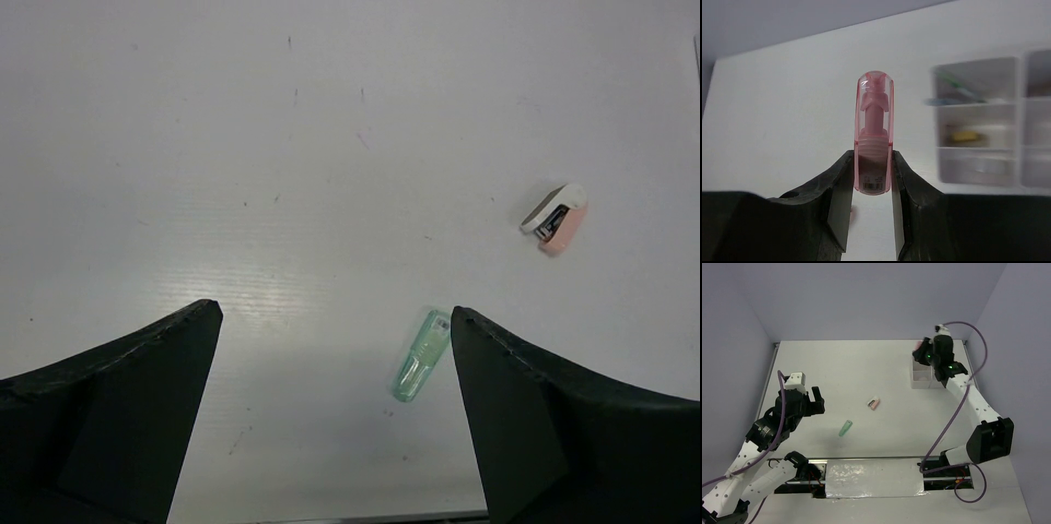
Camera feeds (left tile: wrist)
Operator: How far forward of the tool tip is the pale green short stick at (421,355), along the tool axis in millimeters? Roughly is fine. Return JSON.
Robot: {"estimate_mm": 93}
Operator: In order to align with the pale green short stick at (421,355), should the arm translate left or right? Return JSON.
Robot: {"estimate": "right"}
